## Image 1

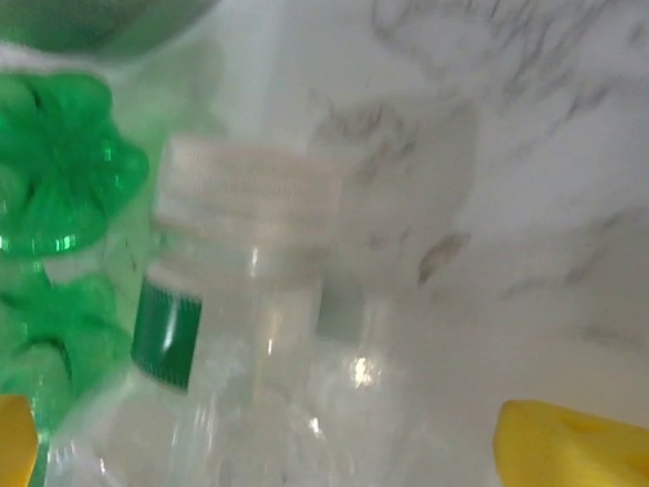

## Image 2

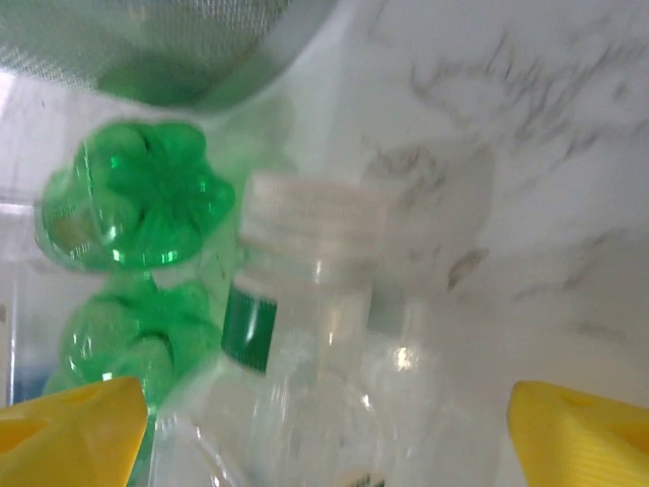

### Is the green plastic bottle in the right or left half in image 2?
left

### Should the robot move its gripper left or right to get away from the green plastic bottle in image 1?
right

